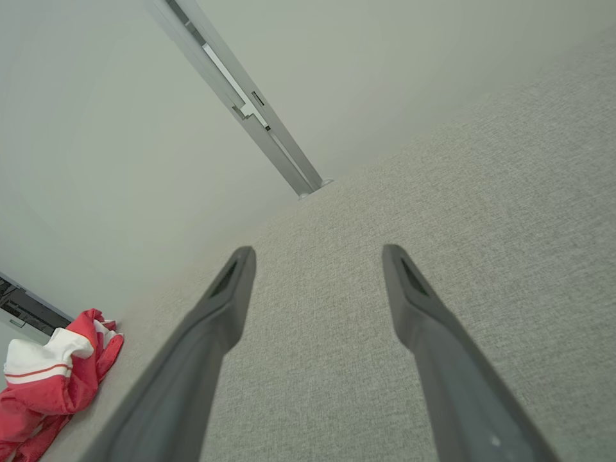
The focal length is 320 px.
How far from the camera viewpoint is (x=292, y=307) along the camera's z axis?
0.946 feet

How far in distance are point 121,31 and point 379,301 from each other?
0.717 m

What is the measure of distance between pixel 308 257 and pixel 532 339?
0.674ft

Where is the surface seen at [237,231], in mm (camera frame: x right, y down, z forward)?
(-193, 1, 871)

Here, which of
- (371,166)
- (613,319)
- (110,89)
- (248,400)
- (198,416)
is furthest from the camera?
(110,89)

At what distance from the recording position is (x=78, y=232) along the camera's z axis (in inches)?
34.89

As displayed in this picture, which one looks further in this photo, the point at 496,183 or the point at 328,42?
the point at 328,42

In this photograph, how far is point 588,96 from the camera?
0.863ft

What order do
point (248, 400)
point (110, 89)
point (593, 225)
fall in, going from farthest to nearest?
point (110, 89)
point (248, 400)
point (593, 225)

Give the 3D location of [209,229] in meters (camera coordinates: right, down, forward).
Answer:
(-0.269, -0.004, 0.871)

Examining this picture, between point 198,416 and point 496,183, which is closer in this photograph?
point 198,416

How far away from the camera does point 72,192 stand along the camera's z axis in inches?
31.97

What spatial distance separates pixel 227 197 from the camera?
0.815 meters

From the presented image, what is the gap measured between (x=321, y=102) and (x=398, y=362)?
599 mm

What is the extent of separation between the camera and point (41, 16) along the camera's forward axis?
1.937 feet

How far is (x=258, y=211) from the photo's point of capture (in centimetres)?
83.5

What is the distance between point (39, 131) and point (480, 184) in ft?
3.024

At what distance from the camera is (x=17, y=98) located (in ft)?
2.225

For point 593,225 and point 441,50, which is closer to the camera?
point 593,225

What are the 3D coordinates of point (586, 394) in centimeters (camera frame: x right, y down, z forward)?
(12.5, 7.4, 13.7)

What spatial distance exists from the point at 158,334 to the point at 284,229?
0.708 ft

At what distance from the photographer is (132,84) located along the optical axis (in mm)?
663

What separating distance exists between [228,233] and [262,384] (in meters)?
0.666
